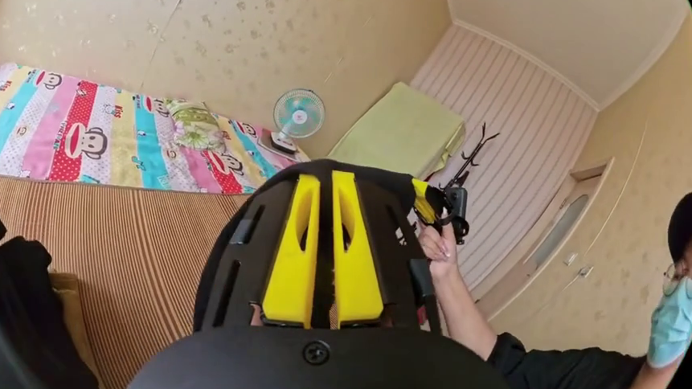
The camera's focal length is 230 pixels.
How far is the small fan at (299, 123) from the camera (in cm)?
163.5
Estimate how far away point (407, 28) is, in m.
2.040
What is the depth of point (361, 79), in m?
2.133
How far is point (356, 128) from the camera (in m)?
2.540
